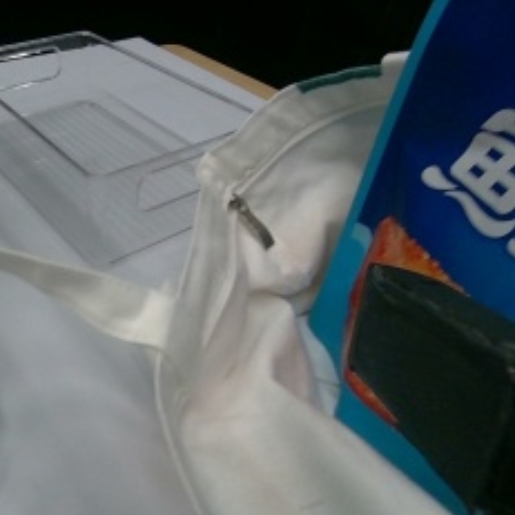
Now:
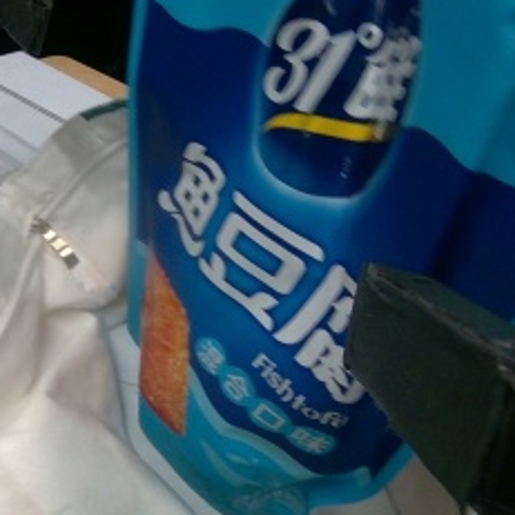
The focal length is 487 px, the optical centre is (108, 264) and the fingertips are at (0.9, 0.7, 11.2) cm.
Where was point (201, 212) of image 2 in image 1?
[510, 188]
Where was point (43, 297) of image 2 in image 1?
[247, 277]
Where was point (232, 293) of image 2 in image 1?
out of view
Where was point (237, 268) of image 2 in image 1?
out of view
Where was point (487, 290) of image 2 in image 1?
out of view
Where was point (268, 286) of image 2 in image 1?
out of view
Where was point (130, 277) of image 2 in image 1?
[330, 264]
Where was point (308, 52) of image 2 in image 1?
out of view
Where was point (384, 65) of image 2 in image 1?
out of view
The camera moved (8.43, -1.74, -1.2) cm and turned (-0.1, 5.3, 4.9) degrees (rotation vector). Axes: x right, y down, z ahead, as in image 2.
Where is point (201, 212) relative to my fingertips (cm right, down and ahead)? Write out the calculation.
Match in image 1: (510, 188)
Lens distortion: small
Without the rotation = (510, 188) rotated by (0.1, -5.3, -4.9) degrees = (432, 162)
Parallax in x = 432 - 201 = 231 px
Pixels from centre = 432 - 108 = 324 px
Depth = (focal length * move right - pixels from centre * move ahead) / parallax = (487 * 8.43 - 324 * (-1.2)) / 231 = (4105.41 - (-388.8)) / 231 = 4494.21 / 231 = 19.5 cm
Right of the camera = (x - centre x) * depth / focal length = (201 - 108) * 19.5 / 487 = 3.7 cm
Down from the camera = (y - centre y) * depth / focal length = (212 - 264) * 19.5 / 487 = -2.1 cm
From the fingertips = (right, down, depth) - fingertips = (3.7, -2.1, 19.5) - (0.9, 0.7, 11.2) = (2.8, -2.8, 8.3) cm
Between the fingers? no
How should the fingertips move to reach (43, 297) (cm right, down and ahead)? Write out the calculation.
Match in image 1: (247, 277)
Lens distortion: small
Without the rotation = (247, 277) rotated by (0.1, -5.3, -4.9) degrees = (200, 266)
Parallax in x = 200 - 43 = 157 px
Pixels from centre = 200 - 108 = 92 px
Depth = (focal length * move right - pixels from centre * move ahead) / parallax = (487 * 8.43 - 92 * (-1.2)) / 157 = (4105.41 - (-110.4)) / 157 = 4215.81 / 157 = 26.9 cm
Right of the camera = (x - centre x) * depth / focal length = (43 - 108) * 26.9 / 487 = -3.6 cm
Down from the camera = (y - centre y) * depth / focal length = (297 - 264) * 26.9 / 487 = 1.8 cm
From the fingertips = (right, down, depth) - fingertips = (-3.6, 1.8, 26.9) - (0.9, 0.7, 11.2) = (-4.5, 1.1, 15.7) cm
Between the fingers? no
